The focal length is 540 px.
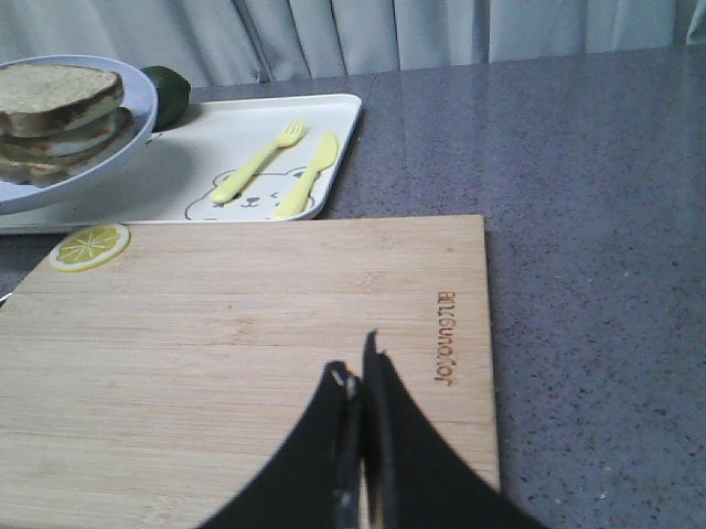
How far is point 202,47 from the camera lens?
0.733 m

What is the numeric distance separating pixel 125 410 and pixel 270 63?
55.5 cm

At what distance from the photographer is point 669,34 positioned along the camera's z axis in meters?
0.632

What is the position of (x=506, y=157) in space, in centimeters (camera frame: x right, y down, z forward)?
(13.8, -8.3, 47.6)

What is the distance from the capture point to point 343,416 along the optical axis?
0.088 metres

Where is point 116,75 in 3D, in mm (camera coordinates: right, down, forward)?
(-190, -144, 446)

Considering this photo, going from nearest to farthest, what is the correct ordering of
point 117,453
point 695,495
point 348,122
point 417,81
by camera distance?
point 695,495 < point 117,453 < point 348,122 < point 417,81

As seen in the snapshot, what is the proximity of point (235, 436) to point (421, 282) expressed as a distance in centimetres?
14.0

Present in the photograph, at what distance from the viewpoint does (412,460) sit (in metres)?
0.076

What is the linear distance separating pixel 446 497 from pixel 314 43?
0.697m

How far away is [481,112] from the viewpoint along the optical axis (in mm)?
559

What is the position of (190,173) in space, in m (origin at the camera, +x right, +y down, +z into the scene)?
(-0.153, -0.075, 0.523)

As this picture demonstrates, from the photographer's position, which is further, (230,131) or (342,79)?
(342,79)

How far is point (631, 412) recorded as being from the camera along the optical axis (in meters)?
0.260

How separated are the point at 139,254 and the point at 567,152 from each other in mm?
359

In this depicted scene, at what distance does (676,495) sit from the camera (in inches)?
8.90

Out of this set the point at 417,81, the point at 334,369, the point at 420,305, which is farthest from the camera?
the point at 417,81

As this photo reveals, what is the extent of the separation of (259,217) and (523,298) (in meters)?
0.218

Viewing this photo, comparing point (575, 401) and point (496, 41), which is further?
point (496, 41)

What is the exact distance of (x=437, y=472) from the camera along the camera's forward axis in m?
0.072

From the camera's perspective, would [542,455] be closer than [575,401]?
Yes

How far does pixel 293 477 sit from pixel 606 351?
0.863 feet

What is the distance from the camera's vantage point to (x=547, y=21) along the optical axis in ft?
2.103
